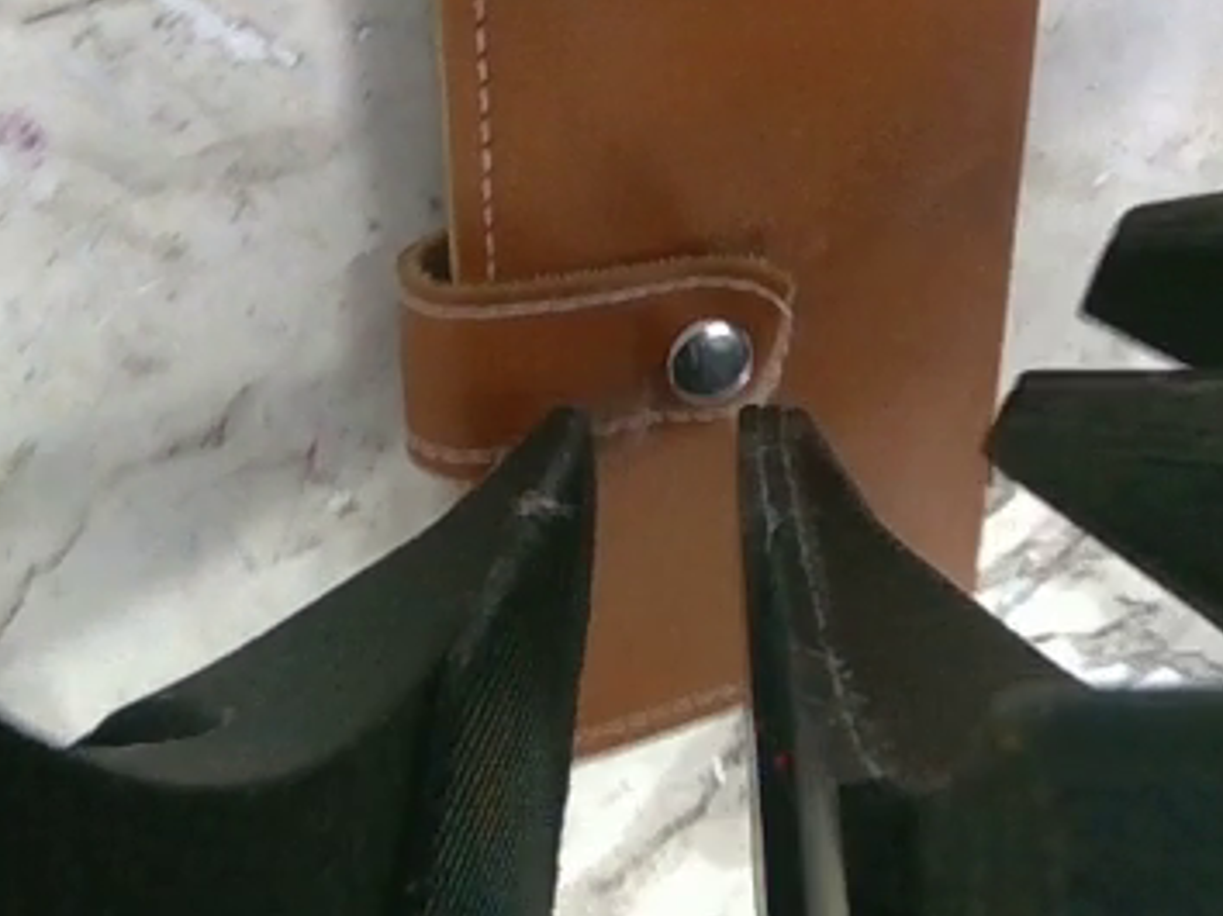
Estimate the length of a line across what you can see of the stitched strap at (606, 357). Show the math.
Real span ≈ 4.2 cm
Edge pixels: (402, 357), (785, 357)
Span in pixels = 785 - 402 = 383 px
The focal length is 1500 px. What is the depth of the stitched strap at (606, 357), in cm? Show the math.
Depth = focal length × real span / span in pixels = 1500 × 4.2 / 383 = 16.4 cm
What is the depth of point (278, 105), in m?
0.15
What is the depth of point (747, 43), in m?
0.15
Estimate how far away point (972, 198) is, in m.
0.18
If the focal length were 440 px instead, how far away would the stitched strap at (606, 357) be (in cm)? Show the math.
Depth = focal length × real span / span in pixels = 440 × 4.2 / 383 = 4.8 cm
